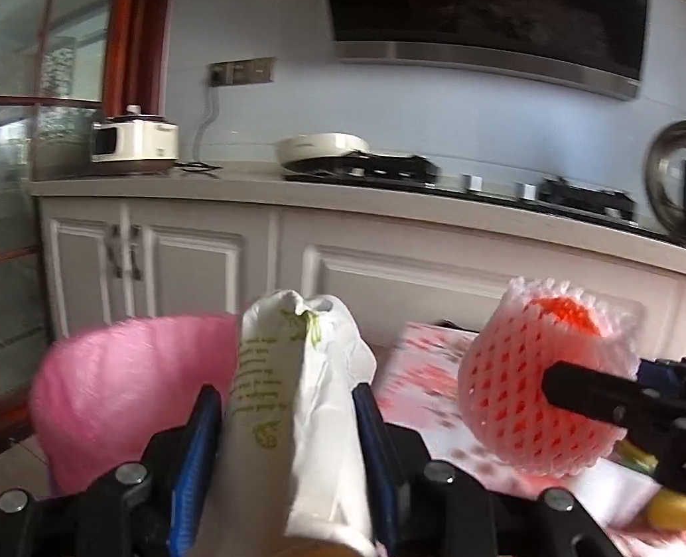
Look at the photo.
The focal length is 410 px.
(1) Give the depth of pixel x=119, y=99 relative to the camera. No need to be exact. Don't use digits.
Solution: One hundred twenty-seven centimetres.
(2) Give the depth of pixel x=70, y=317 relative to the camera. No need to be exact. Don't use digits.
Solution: Ninety-eight centimetres.
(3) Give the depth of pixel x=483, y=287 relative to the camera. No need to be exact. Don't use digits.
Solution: Sixty-four centimetres.
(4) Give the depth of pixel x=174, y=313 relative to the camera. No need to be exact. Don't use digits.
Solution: Eighty-five centimetres.
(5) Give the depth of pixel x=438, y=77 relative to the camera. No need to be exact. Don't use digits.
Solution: One hundred nine centimetres.
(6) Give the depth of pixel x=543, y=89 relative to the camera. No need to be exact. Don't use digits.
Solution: One hundred centimetres.
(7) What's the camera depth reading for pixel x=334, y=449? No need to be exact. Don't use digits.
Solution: Eight centimetres.
